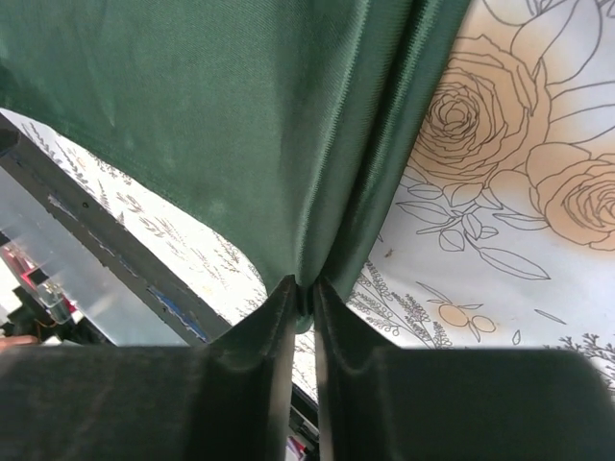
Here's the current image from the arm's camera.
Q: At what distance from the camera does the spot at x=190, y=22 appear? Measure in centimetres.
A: roughly 13.1 cm
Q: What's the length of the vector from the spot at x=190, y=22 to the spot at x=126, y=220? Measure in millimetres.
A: roughly 192 mm
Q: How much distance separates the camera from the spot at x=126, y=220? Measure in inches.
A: roughly 11.2 in
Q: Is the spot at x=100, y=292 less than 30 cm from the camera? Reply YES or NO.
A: NO
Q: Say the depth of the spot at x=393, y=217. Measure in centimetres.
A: roughly 13.2 cm
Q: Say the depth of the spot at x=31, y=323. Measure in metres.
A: roughly 0.916 m
